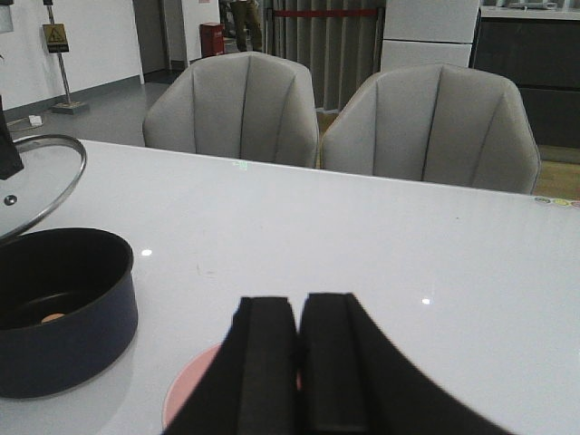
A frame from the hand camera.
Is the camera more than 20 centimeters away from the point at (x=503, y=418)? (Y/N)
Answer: Y
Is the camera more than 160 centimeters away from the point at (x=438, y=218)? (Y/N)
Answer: N
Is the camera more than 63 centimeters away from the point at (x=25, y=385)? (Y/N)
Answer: N
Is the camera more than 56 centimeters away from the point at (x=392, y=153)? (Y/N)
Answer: Y
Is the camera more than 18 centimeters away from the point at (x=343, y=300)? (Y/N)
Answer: N
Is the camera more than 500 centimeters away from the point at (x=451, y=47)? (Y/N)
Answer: N
